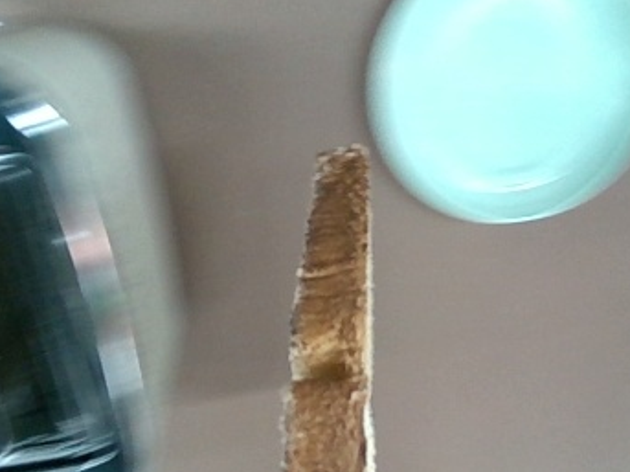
Query: At which pixel can you see the slice, and how far away, in cm?
Result: (331, 353), 12.5cm
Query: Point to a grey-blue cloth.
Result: not found
